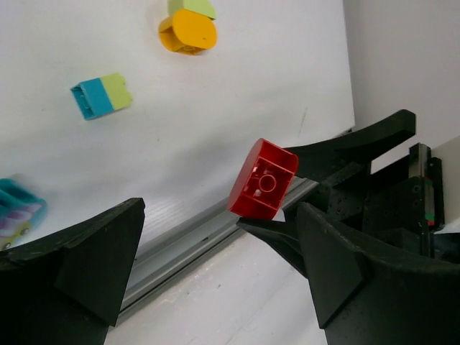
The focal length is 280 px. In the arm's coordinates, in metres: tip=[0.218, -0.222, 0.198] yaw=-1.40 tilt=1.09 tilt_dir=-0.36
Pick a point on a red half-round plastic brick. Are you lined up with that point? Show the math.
Red half-round plastic brick: at (269, 169)
Spot straight below the gripper: (93, 188)
Offset right in the image ~ 0.073 m
Offset up in the image ~ 0.020 m
Image right, in the arm's axes = (cos(yaw), sin(yaw)) = (cos(-1.40), sin(-1.40)) = (0.170, -0.985)
Image up, in the arm's axes = (-sin(yaw), cos(yaw)) = (0.985, 0.170)
Move = offset right * image right + offset up * image up = 0.073 * (0.170, -0.985) + 0.020 * (0.985, 0.170) = (0.032, -0.069) m
New position = tip + move = (0.218, -0.222) + (0.032, -0.069) = (0.250, -0.291) m
Length of the move = sqrt(0.032**2 + (-0.069)**2) = 0.076 m
Lined up (within 0.02 m)? 0.076 >= 0.02, so no
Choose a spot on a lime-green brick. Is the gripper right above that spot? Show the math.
Lime-green brick: at (113, 82)
Spot straight below the gripper: (93, 188)
Offset right in the image ~ 0.006 m
Offset up in the image ~ 0.100 m
Image right, in the arm's axes = (cos(yaw), sin(yaw)) = (cos(-1.40), sin(-1.40)) = (0.170, -0.985)
Image up, in the arm's axes = (-sin(yaw), cos(yaw)) = (0.985, 0.170)
Move = offset right * image right + offset up * image up = 0.006 * (0.170, -0.985) + 0.100 * (0.985, 0.170) = (0.100, 0.011) m
New position = tip + move = (0.218, -0.222) + (0.100, 0.011) = (0.318, -0.211) m
Length of the move = sqrt(0.100**2 + 0.011**2) = 0.101 m
Lined up (within 0.02 m)? 0.101 >= 0.02, so no
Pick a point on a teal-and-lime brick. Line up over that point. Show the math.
Teal-and-lime brick: at (99, 96)
Spot straight below the gripper: (93, 188)
Offset right in the image ~ -0.007 m, ignoring height (the point only appears right of the landing spot because of the viewpoint)
Offset up in the image ~ 0.084 m
Image right, in the arm's axes = (cos(yaw), sin(yaw)) = (cos(-1.40), sin(-1.40)) = (0.170, -0.985)
Image up, in the arm's axes = (-sin(yaw), cos(yaw)) = (0.985, 0.170)
Move = offset right * image right + offset up * image up = -0.007 * (0.170, -0.985) + 0.084 * (0.985, 0.170) = (0.082, 0.021) m
New position = tip + move = (0.218, -0.222) + (0.082, 0.021) = (0.300, -0.201) m
Length of the move = sqrt(0.082**2 + 0.021**2) = 0.085 m
Already lined up (within 0.02 m)? 0.085 >= 0.02, so no
